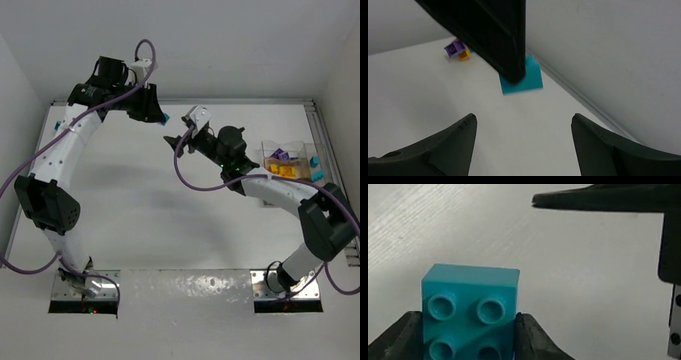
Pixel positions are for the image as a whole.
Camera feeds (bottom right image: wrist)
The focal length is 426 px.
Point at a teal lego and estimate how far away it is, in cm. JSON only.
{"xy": [470, 315], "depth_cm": 13.8}
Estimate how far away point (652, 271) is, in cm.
55.8
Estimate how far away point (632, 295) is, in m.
0.543
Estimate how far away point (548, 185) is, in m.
0.502
